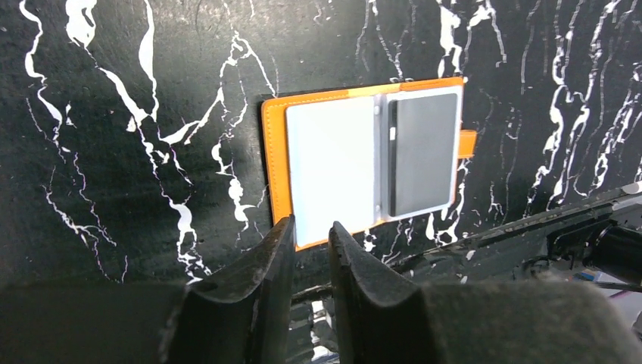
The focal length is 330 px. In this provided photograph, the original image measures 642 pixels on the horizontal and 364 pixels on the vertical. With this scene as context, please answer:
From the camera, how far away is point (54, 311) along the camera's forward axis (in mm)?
32

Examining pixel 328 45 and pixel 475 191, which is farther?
pixel 475 191

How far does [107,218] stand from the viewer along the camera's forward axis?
17.6cm

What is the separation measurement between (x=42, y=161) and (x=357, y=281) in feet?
0.546

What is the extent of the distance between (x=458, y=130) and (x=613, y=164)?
289 millimetres

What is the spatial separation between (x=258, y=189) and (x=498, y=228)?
0.836 feet

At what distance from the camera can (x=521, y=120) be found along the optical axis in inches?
11.50

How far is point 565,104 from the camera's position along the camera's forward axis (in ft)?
1.023

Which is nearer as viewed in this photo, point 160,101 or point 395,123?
point 160,101

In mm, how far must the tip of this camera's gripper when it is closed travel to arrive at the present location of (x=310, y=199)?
66

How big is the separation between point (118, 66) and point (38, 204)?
0.261 feet

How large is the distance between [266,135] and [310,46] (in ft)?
0.193

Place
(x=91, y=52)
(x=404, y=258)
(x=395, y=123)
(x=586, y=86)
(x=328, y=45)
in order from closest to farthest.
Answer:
(x=91, y=52)
(x=328, y=45)
(x=395, y=123)
(x=404, y=258)
(x=586, y=86)

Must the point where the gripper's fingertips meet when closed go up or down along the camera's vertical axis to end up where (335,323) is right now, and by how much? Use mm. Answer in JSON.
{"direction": "down", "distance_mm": 97}

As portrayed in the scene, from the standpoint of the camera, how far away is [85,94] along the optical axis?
15.5 cm

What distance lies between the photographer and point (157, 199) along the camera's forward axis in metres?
0.184

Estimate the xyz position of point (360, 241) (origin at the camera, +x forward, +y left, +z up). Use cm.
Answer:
(25.6, -3.6, -4.4)

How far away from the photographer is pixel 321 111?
0.199 metres

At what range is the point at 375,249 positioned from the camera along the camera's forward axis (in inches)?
10.43

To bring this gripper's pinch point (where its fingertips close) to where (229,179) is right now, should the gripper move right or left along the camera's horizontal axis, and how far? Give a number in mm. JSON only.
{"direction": "left", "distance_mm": 49}

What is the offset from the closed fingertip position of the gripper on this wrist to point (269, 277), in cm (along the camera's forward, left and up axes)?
(-6.9, 0.9, -0.5)

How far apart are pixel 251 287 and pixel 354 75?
17.2 centimetres

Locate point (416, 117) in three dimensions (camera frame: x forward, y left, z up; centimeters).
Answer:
(22.4, -7.0, 4.7)

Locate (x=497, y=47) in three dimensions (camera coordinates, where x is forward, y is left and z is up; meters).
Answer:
(0.254, -0.142, 0.108)

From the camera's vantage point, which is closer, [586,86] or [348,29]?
[348,29]

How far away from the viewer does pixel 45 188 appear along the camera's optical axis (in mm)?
160

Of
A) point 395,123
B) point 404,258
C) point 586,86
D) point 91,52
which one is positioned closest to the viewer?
point 91,52
